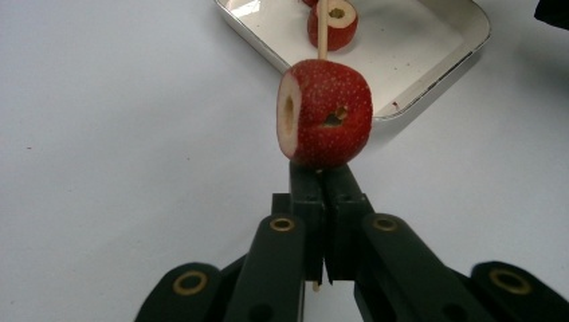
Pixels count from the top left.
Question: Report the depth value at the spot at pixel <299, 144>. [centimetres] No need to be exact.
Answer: 9 centimetres.

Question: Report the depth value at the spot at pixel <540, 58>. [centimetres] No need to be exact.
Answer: 21 centimetres.

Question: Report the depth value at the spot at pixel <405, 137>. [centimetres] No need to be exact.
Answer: 17 centimetres.

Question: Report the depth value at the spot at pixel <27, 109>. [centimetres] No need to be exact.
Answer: 15 centimetres.

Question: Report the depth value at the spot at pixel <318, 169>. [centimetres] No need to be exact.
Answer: 9 centimetres.

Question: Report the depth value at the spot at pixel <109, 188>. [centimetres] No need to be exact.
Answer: 14 centimetres.

